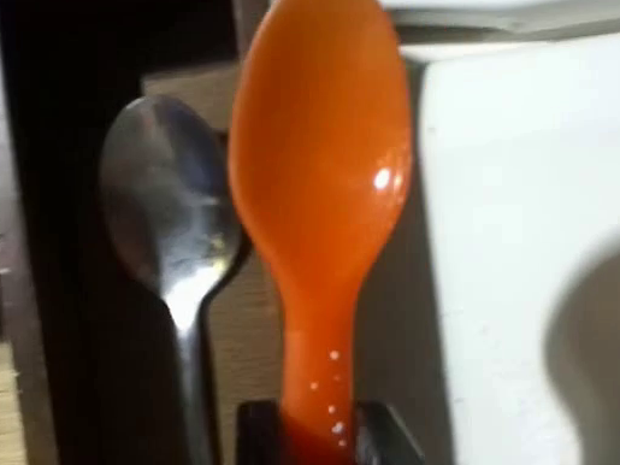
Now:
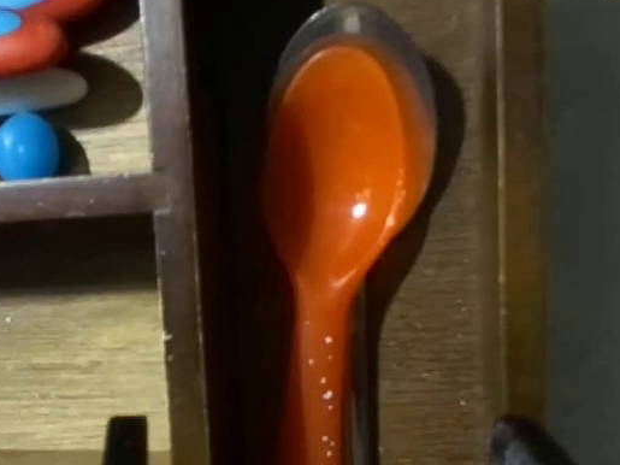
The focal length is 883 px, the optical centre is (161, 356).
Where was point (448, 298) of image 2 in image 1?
[266, 330]
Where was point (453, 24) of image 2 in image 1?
hidden
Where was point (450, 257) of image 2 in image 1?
[265, 296]
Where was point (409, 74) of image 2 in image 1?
[208, 149]
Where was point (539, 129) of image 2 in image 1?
hidden
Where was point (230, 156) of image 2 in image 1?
[79, 221]
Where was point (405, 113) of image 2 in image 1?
[210, 180]
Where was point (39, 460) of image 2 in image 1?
out of view
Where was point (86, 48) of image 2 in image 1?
out of view
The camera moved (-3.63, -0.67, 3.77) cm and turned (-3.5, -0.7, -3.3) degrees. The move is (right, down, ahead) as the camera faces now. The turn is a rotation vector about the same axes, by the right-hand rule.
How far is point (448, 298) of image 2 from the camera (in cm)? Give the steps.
Match in image 1: (266, 330)
Lens distortion: small
Without the rotation = (266, 330) rotated by (3.5, 0.7, 3.3) degrees = (280, 282)
Parallax in x = 280 - 448 = -168 px
Pixels from centre = 280 - 161 = 119 px
Depth = (focal length × move right - pixels from centre × move ahead) / parallax = (883 × (-3.63) - 119 × 3.77) / (-168) = (-3205.29 - 448.63) / (-168) = -3653.92 / (-168) = 21.7 cm
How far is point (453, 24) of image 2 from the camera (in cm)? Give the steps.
Match in image 1: hidden, so can't triangulate
Estimated depth ≈ 20.7 cm
